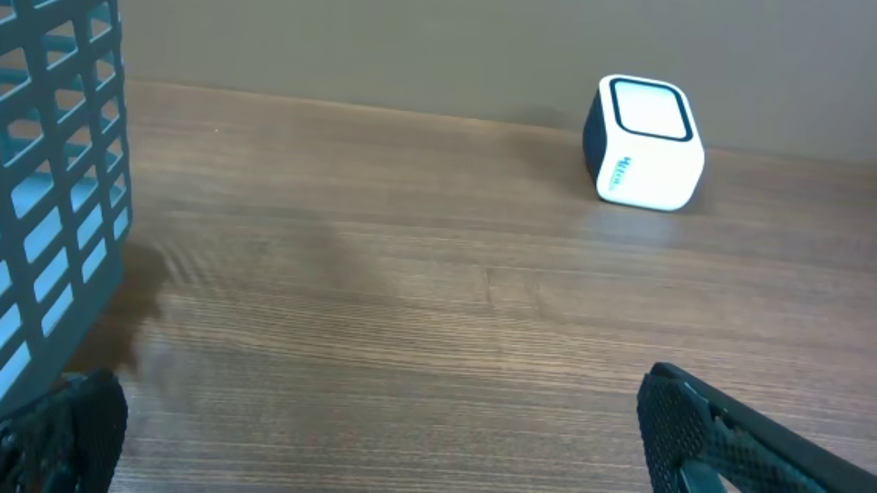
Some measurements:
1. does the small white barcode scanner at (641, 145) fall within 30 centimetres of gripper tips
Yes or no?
no
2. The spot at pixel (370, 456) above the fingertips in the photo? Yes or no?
no
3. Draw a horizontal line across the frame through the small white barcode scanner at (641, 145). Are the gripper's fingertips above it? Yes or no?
no
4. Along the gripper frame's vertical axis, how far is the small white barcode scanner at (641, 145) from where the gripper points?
down: 6.7 centimetres
